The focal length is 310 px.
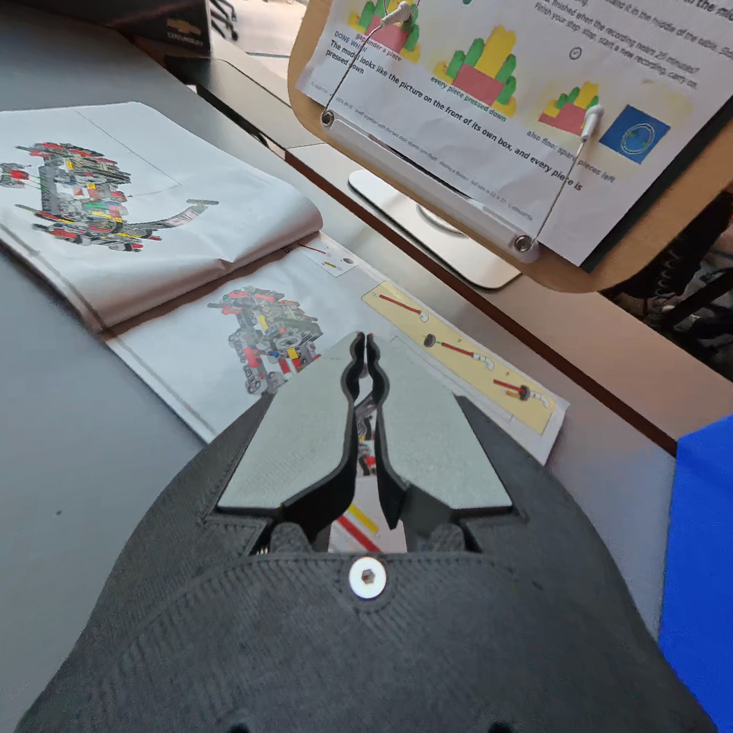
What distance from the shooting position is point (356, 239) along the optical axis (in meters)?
0.30

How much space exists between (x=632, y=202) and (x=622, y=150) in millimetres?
35

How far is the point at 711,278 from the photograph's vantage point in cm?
200.2

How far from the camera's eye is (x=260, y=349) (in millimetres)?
198

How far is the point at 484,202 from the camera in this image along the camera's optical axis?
9.31 inches

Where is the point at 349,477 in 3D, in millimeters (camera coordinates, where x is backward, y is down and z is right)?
(-78, 28, -4)

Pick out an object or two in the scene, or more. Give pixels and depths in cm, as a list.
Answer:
- open manual [190,357]: 18.3 cm

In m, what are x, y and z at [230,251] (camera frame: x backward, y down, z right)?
(-0.222, -0.083, -0.099)

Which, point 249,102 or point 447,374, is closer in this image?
point 447,374

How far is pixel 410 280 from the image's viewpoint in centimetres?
28.9

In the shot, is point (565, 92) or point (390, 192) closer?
point (565, 92)

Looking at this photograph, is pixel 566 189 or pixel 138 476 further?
pixel 566 189

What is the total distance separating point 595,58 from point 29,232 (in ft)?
1.20

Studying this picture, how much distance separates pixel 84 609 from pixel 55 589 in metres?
0.01

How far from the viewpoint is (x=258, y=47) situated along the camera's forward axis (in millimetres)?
2701

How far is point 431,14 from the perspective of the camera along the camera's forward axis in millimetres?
227

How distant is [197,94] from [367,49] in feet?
1.01

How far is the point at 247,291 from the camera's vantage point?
0.22 metres
